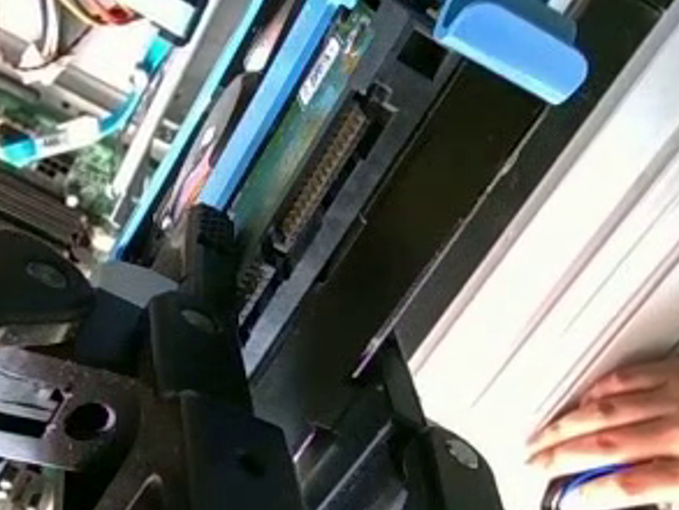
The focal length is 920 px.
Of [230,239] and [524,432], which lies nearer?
[230,239]

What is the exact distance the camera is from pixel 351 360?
5.79 inches

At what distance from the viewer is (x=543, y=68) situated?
130 millimetres

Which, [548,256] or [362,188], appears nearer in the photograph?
[362,188]

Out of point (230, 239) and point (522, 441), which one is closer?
point (230, 239)

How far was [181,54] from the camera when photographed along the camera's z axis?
27.0 cm

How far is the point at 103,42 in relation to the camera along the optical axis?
0.397m

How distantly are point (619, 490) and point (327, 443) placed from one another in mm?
363

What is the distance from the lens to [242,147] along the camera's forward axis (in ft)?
0.567

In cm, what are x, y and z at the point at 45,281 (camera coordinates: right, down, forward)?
(-3.6, 0.3, 10.9)

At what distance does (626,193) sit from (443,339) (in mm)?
113

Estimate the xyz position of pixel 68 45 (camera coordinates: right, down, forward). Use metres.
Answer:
(-0.115, -0.089, 0.389)

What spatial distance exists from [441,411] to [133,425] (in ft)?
1.342

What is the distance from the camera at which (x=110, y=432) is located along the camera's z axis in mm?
112

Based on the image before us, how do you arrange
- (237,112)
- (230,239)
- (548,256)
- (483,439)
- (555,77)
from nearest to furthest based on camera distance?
(555,77), (230,239), (237,112), (548,256), (483,439)

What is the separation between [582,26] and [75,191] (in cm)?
24.0

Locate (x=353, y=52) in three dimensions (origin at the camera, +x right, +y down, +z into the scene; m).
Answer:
(0.002, -0.031, 0.147)

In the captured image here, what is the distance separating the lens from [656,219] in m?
0.474

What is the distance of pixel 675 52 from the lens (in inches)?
17.41

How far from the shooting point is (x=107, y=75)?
1.324ft

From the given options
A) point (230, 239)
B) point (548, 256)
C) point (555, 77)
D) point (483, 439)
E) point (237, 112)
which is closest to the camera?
point (555, 77)

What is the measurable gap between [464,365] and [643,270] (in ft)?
0.327
